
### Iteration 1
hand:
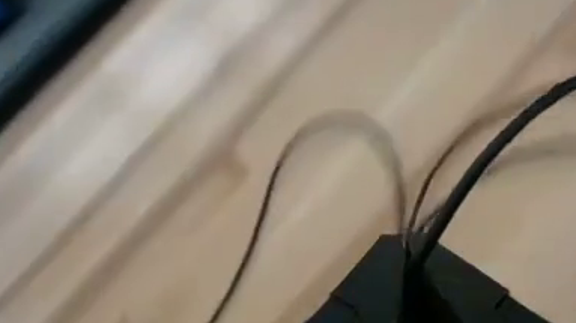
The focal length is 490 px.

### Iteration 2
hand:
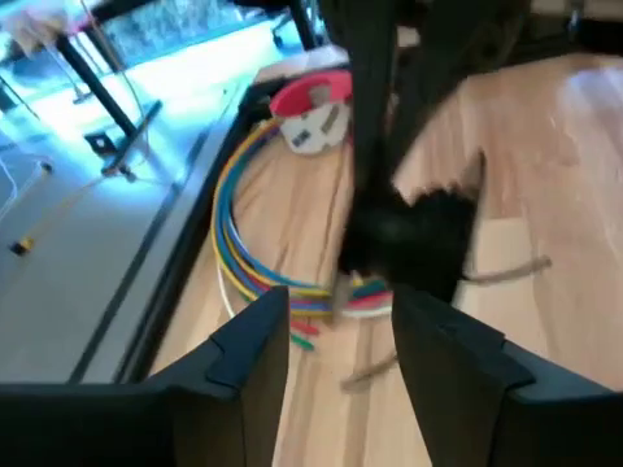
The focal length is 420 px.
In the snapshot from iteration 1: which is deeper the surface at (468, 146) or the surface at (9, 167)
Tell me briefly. The more distant is the surface at (9, 167).
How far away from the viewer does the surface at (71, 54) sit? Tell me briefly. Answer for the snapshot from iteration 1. Looks like 16.6 inches.
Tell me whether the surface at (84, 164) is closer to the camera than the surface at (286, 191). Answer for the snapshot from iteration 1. No.
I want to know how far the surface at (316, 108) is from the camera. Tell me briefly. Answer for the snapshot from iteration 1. Approximately 11.2 inches.
